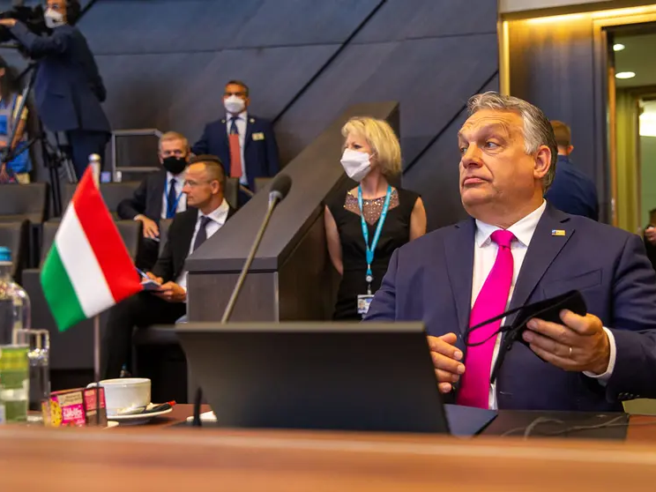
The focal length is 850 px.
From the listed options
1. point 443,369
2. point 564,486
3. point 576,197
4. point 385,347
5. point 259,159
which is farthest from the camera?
point 259,159

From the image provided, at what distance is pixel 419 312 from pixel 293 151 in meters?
5.66

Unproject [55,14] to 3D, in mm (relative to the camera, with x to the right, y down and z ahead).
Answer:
(-2022, -1716, 6363)

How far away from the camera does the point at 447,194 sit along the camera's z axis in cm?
656

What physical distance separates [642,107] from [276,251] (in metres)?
6.36

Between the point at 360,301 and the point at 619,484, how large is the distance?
2.88 m

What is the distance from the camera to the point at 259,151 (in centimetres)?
638

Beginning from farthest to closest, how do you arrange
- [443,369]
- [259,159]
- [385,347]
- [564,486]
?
[259,159] > [443,369] > [385,347] > [564,486]

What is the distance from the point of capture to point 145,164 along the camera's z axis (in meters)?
7.74

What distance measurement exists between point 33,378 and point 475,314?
900mm

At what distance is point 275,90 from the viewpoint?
296 inches

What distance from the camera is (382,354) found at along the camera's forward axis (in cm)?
100

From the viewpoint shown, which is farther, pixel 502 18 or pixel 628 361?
pixel 502 18

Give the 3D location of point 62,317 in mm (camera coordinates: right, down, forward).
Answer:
(-422, 114, 1363)

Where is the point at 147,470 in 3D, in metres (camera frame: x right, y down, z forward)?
(-0.13, 0.17, 0.63)

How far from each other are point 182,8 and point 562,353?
691 cm

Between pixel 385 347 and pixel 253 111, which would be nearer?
pixel 385 347

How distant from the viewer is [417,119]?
6.85 metres

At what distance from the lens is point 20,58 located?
308 inches

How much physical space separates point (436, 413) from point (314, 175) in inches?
124

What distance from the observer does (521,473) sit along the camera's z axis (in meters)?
0.57

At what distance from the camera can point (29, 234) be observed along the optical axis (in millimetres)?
4995

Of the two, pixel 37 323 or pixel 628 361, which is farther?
pixel 37 323
